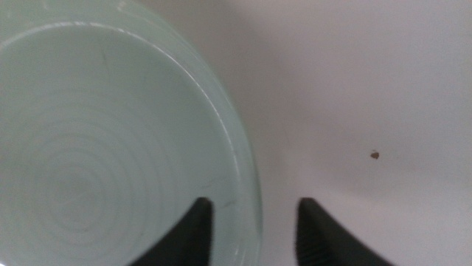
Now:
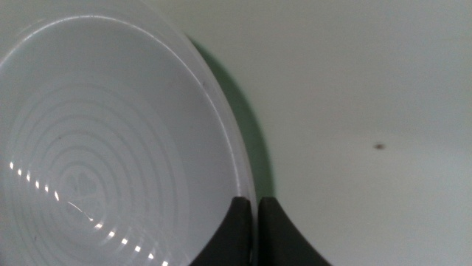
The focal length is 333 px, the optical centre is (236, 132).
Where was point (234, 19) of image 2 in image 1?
[209, 17]
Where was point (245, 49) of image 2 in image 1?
[220, 51]
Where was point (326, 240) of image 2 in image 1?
hidden
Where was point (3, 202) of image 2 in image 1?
out of view
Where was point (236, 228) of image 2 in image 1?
on the gripper
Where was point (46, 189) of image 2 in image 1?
out of view
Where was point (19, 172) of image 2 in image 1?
out of view
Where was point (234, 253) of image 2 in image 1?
on the gripper
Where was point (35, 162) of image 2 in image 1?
out of view
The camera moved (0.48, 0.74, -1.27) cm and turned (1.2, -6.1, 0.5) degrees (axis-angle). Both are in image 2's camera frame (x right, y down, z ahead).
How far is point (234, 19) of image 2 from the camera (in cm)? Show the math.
Match in image 1: (209, 17)
Lens distortion: small
Without the rotation = (209, 17) rotated by (-1.2, 6.1, -0.5) degrees = (244, 25)
Parallax in x = 244 - 234 = 10 px
Pixels from centre = 244 - 236 = 8 px
Depth = (focal length × move right - pixels from centre × move ahead) / parallax = (333 × 0.48 - 8 × (-1.27)) / 10 = (159.84 - (-10.16)) / 10 = 170 / 10 = 17.0 cm
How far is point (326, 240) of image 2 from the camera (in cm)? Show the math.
Match in image 1: hidden, so can't triangulate
Estimated depth ≈ 16.0 cm
